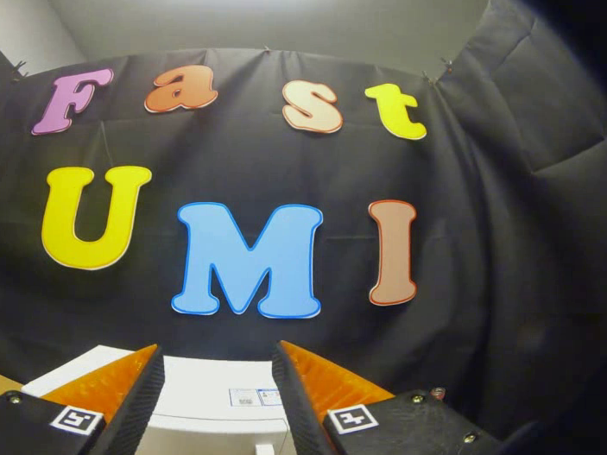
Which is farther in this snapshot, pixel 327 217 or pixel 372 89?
pixel 372 89

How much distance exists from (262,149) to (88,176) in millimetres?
464

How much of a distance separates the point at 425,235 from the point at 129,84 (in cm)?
103.2

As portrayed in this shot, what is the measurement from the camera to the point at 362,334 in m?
0.632

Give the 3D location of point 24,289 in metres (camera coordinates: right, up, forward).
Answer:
(-0.667, -0.182, 0.424)

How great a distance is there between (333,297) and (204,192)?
0.409 meters

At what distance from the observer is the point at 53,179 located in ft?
1.704

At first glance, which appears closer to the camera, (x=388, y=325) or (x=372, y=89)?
(x=388, y=325)

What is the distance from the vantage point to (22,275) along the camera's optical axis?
0.429 m

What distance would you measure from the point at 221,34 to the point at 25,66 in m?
1.444

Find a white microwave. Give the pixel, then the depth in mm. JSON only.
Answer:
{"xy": [213, 439], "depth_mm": 220}

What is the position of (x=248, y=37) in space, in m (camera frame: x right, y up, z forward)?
(-0.271, 1.633, 1.638)

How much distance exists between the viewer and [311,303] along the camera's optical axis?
0.611m

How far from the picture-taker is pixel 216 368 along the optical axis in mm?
445

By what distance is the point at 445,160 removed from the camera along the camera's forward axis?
2.744 feet

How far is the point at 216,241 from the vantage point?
0.595 meters

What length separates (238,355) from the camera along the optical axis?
1.798 ft
